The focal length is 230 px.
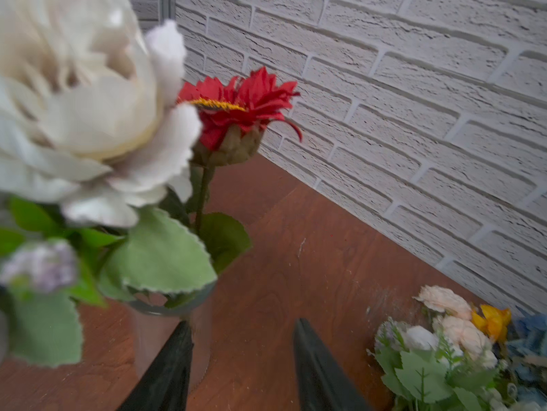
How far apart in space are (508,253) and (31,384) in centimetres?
73.9

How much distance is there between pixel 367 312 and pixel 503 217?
0.964 ft

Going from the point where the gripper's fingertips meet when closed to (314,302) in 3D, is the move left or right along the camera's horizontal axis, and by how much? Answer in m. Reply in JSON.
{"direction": "right", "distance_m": 0.074}

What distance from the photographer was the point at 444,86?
41.3 cm

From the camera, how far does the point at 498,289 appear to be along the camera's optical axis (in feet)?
1.678

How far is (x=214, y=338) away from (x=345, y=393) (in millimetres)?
285

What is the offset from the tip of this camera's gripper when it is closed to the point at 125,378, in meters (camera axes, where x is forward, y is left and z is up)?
(0.152, 0.160, -0.137)

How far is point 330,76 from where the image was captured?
485 millimetres

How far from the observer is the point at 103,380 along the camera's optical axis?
240 mm

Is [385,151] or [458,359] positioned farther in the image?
[385,151]

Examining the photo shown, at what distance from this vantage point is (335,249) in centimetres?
47.4

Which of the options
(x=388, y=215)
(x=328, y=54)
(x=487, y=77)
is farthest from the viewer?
(x=388, y=215)

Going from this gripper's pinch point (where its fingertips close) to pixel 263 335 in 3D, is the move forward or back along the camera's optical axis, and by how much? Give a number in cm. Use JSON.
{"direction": "forward", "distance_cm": 23.0}

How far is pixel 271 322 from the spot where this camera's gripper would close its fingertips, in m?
0.269

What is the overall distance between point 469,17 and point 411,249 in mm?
392

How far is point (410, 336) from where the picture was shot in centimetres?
29.5

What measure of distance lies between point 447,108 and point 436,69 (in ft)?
0.207

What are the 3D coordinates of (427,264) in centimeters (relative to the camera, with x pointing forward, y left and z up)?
(51.8, -31.0, -11.2)

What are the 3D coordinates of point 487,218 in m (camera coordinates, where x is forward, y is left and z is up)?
(0.470, -0.381, -0.021)

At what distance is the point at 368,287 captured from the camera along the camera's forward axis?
17.03 inches

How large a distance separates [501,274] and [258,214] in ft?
1.555

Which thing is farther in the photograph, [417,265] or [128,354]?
[417,265]

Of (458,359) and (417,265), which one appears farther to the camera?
(417,265)

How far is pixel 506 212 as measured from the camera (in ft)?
1.487

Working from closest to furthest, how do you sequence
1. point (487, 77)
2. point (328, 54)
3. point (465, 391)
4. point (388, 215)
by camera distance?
1. point (465, 391)
2. point (487, 77)
3. point (328, 54)
4. point (388, 215)

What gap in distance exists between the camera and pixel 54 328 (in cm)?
6.5

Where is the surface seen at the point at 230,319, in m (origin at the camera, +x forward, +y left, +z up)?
(0.326, 0.064, -0.152)
